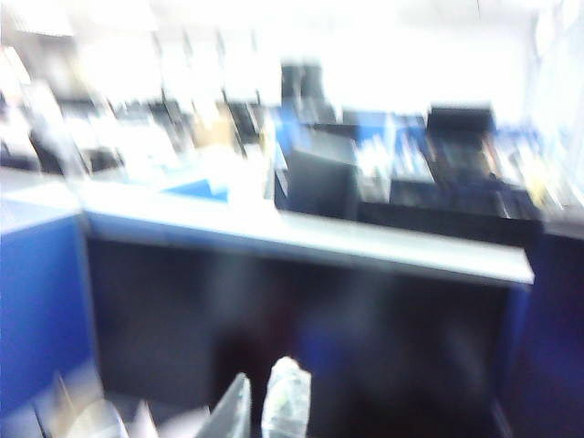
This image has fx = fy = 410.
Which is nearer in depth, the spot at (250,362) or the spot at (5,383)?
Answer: the spot at (250,362)
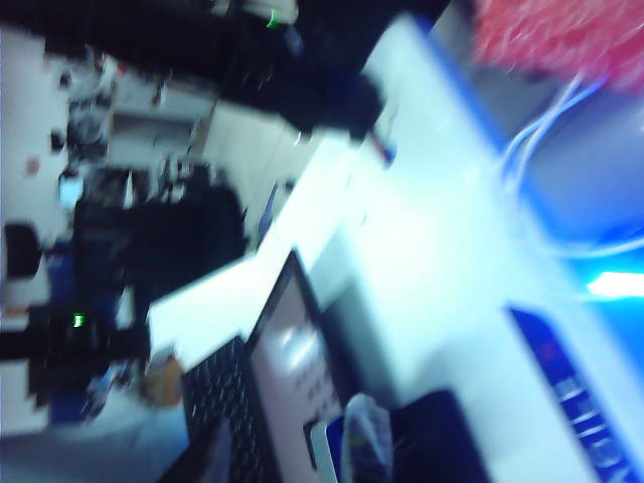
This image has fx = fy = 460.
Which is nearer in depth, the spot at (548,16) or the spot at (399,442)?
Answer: the spot at (548,16)
